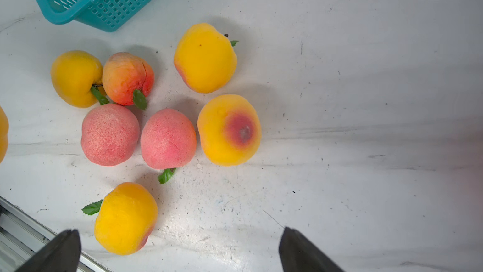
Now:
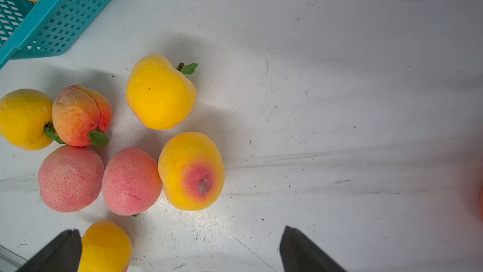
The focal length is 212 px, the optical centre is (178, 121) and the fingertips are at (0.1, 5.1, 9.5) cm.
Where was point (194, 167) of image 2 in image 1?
[237, 115]
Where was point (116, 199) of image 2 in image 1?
[156, 145]
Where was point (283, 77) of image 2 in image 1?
[317, 57]
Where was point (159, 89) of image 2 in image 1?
[208, 47]
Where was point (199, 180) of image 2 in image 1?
[241, 126]
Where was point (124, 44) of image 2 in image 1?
[170, 26]
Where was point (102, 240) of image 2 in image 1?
[133, 193]
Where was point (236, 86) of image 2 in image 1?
[272, 64]
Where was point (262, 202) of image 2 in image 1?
[294, 174]
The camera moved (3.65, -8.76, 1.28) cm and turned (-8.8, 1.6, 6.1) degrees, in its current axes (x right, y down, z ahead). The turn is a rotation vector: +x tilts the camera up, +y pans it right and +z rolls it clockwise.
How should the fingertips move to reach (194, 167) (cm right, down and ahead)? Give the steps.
Match in image 1: (237, 115)
Lens distortion: small
Without the rotation = (237, 115) rotated by (8.8, -1.6, -6.1) degrees = (229, 76)
Parallax in y = 76 − 167 = -91 px
Pixels from centre = 76 − 121 = -45 px
Depth = (focal length × move down − pixels from centre × move ahead) ÷ parallax = (212 × (-8.76) − (-45) × 1.28) ÷ (-91) = (-1857.12 − (-57.6)) ÷ (-91) = -1799.52 ÷ (-91) = 19.8 cm
Right of the camera ≈ 1.5 cm
Down from the camera ≈ 4.0 cm
From the fingertips = (right, down, depth) − fingertips = (1.5, 4.0, 19.8) − (0.1, 5.1, 9.5) = (1.4, -1.1, 10.3) cm
Between the fingers? no
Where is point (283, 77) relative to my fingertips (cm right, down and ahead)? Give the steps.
Match in image 1: (317, 57)
Lens distortion: small
Without the rotation = (317, 57) rotated by (8.8, -1.6, -6.1) degrees = (308, 6)
Parallax in y = 6 − 77 = -71 px
Pixels from centre = 6 − 121 = -115 px
Depth = (focal length × move down − pixels from centre × move ahead) ÷ parallax = (212 × (-8.76) − (-115) × 1.28) ÷ (-71) = (-1857.12 − (-147.2)) ÷ (-71) = -1709.92 ÷ (-71) = 24.1 cm
Right of the camera ≈ 11.9 cm
Down from the camera ≈ -4.7 cm
From the fingertips = (right, down, depth) − fingertips = (11.9, -4.7, 24.1) − (0.1, 5.1, 9.5) = (11.8, -9.8, 14.6) cm
Between the fingers? no
